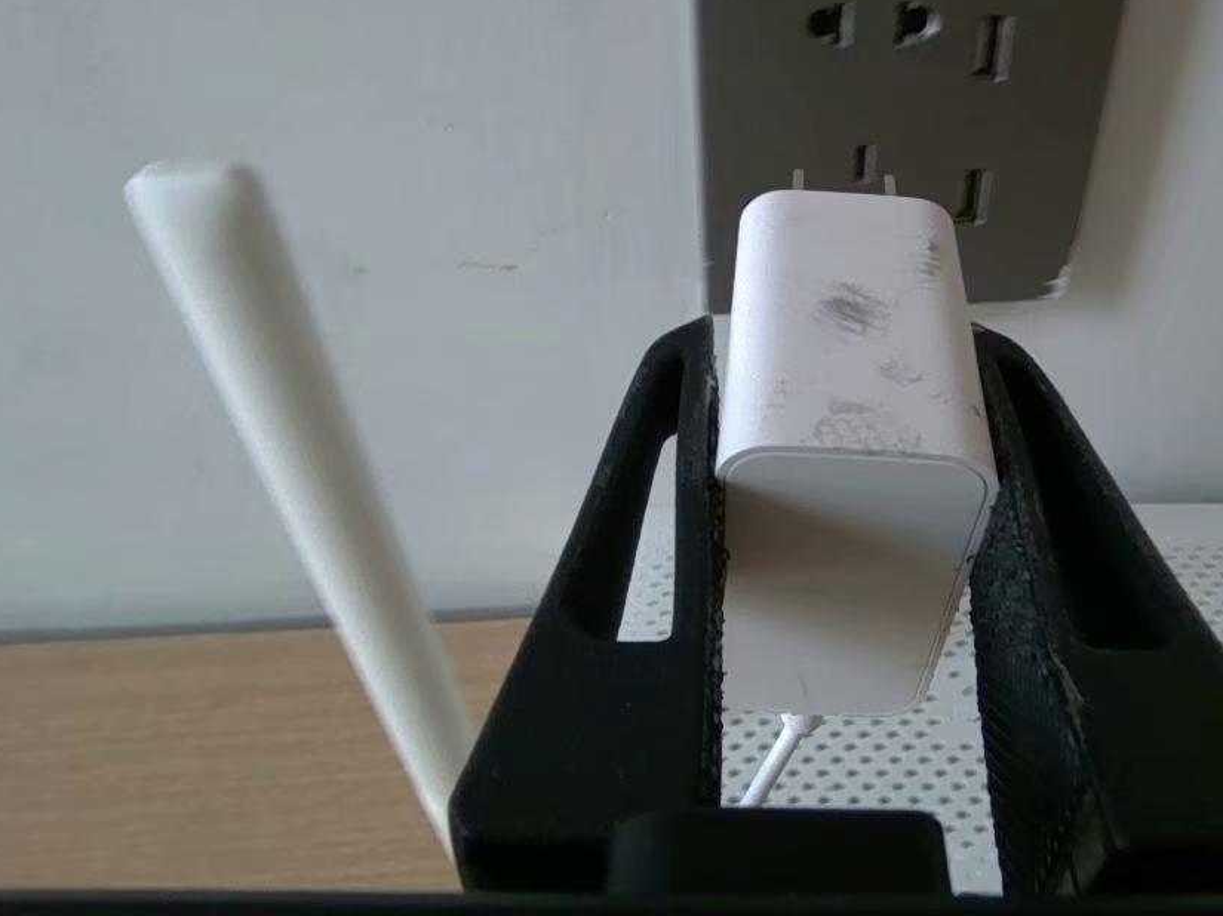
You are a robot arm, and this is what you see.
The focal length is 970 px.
Set the gripper width for the adapter: how wide is it? Reply in plain English.
Answer:
The breadth of the adapter is about 1.1 in.
What is the real-world size of the adapter at its longest? Reply in plain English.
Answer:
The estimate for the length of the adapter is 2.7 in.
Estimate how far the adapter lies from the grey wall socket in the physical scene. Reply in plain English.
Answer:
As the crow flies, the grey wall socket to the adapter is 4.9 in.
